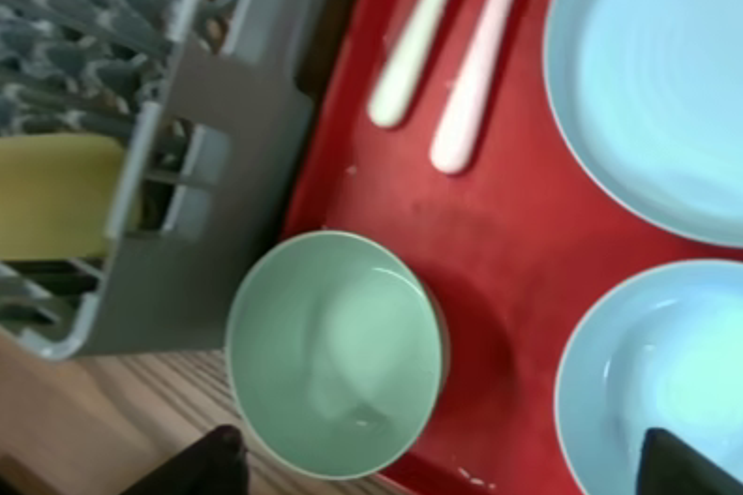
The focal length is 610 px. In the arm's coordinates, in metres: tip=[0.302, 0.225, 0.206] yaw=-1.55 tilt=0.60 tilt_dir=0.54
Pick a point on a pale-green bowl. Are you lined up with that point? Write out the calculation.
Pale-green bowl: pixel (336, 336)
Going straight down, the gripper lands at: (572, 351)
Error right in the image ~ -0.137 m
Error up in the image ~ -0.002 m
Image right, in the arm's axes = (cos(yaw), sin(yaw)) = (cos(-1.55), sin(-1.55)) = (0.021, -1.000)
Image up, in the arm's axes = (-sin(yaw), cos(yaw)) = (1.000, 0.021)
Move = error right * image right + error up * image up = -0.137 * (0.021, -1.000) + (-0.002) * (1.000, 0.021) = (-0.005, 0.137) m
Goal = tip + move = (0.302, 0.225) + (-0.005, 0.137) = (0.297, 0.362) m
Distance to move = sqrt((-0.005)**2 + 0.137**2) = 0.137 m
Lined up (within 0.02 m)? 0.137 >= 0.02, so no
